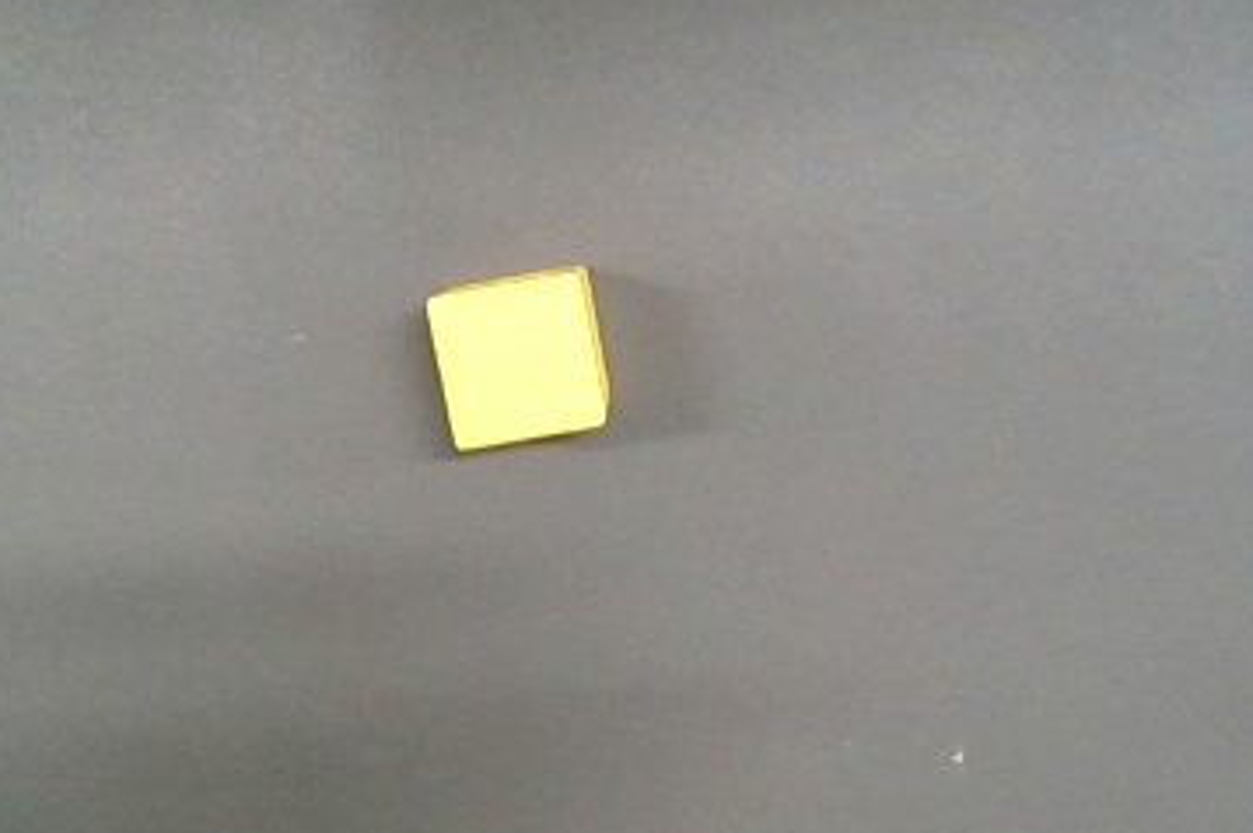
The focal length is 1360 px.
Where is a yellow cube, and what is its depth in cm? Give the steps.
Position in the image: (516, 337)
Endpoints: (506, 277), (533, 439)
Apparent size = sqrt((533 - 506)^2 + (439 - 277)^2) = 164 px
Real size ≈ 5.2 cm
Distance from the camera = focal length * real size / apparent size = 1360 * 5.2 / 164 = 43.1 cm
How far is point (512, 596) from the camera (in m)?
0.497
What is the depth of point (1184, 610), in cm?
49.2
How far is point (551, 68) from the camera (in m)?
0.459
